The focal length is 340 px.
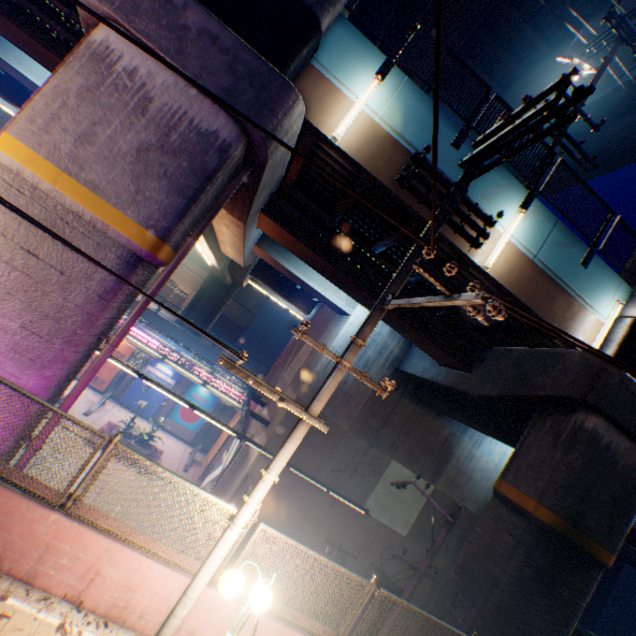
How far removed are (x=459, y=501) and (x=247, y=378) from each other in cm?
1916

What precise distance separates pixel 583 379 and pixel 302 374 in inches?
492

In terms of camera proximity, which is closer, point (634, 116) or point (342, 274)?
point (342, 274)

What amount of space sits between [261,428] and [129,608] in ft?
46.0

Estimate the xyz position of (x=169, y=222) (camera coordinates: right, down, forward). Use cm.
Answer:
(-290, -185, 674)

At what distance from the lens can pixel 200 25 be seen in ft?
21.9

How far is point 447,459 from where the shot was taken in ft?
61.4

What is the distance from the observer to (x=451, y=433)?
1876 cm

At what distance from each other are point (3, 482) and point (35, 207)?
4.56 meters

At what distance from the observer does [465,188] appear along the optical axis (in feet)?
17.9

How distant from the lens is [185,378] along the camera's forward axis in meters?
27.1

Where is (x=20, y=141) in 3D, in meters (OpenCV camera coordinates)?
(-5.25, -3.12, 6.16)

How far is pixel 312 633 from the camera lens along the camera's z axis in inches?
224

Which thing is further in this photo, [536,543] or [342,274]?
[342,274]

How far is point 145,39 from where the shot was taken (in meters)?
6.48

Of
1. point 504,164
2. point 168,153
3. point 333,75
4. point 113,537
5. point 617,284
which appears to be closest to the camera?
point 113,537

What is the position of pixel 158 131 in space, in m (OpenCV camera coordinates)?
(-3.05, -3.56, 6.62)

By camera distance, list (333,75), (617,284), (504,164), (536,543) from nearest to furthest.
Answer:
(333,75) → (536,543) → (617,284) → (504,164)

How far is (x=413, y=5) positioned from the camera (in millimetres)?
18780

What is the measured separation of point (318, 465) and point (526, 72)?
2516cm

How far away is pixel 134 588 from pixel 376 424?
14.0 meters

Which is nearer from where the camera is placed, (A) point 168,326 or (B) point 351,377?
(B) point 351,377

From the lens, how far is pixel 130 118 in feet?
21.4
